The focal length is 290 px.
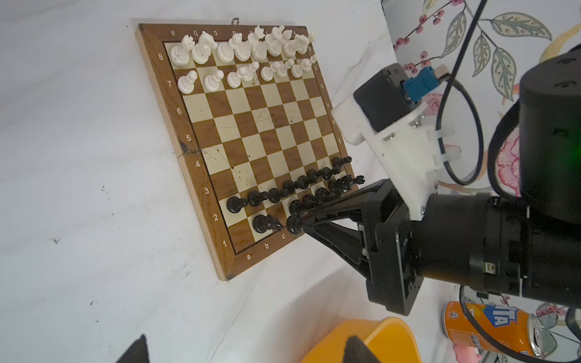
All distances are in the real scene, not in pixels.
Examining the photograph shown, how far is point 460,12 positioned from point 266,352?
65.4 centimetres

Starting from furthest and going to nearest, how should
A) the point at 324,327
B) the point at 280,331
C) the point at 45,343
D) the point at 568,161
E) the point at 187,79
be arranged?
the point at 324,327
the point at 280,331
the point at 187,79
the point at 45,343
the point at 568,161

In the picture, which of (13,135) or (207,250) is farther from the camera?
(207,250)

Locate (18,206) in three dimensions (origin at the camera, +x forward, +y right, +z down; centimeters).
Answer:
(18.3, -19.7, 1.7)

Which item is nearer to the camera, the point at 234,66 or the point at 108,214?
the point at 108,214

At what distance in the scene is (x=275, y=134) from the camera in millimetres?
344

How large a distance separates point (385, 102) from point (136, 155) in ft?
0.68

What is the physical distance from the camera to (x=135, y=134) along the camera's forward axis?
0.25m

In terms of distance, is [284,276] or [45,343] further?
[284,276]

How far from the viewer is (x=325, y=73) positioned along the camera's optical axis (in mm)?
455

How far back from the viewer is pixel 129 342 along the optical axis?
216 millimetres

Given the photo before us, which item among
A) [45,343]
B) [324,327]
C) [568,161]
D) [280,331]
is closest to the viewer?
[568,161]

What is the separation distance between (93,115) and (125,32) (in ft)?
0.29

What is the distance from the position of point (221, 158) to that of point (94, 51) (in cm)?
14.3

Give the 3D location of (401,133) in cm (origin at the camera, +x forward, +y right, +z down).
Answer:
(20.4, 7.1, -2.9)

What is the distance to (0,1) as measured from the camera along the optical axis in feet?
0.65

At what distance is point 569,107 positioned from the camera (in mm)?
138

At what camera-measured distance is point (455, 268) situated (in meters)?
0.20

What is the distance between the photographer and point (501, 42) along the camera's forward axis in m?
0.58

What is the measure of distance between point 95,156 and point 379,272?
0.775 ft

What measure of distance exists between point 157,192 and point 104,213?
48mm

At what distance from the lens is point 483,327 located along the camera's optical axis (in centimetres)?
49.4

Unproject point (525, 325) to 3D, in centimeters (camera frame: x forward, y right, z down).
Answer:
(46.9, 33.4, 19.7)
